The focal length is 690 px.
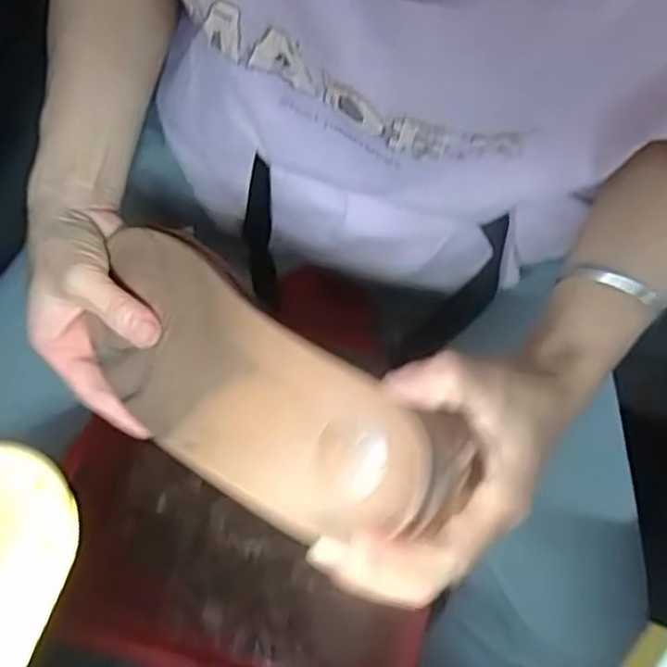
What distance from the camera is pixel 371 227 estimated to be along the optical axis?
1.513ft

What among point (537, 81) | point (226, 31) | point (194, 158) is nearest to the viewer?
point (537, 81)

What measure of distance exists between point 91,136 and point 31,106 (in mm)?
794

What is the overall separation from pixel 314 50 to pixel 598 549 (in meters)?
0.472

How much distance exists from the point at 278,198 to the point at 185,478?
26.64 inches

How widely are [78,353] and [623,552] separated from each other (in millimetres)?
453

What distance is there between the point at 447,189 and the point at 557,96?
0.122 meters

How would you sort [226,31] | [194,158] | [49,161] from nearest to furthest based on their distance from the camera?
[226,31]
[49,161]
[194,158]

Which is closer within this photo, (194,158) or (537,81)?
(537,81)

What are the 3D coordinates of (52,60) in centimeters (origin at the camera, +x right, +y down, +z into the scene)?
(-17.5, -17.0, 43.2)

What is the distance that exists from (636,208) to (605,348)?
93 mm

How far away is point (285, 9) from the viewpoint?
0.303m

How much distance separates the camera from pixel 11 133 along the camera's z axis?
1.100 metres

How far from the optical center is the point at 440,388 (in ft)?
0.933

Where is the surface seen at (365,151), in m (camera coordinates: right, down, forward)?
(0.017, -0.097, 0.371)

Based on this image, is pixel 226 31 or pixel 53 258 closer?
pixel 226 31

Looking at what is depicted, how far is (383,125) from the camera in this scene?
1.076 feet

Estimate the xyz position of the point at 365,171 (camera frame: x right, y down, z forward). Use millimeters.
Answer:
(18, -93, 398)

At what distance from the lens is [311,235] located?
49.4 cm

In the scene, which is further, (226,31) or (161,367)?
(161,367)

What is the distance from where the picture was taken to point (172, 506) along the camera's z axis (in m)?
1.028

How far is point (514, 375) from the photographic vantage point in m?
0.303

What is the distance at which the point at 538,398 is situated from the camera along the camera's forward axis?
31.4 cm
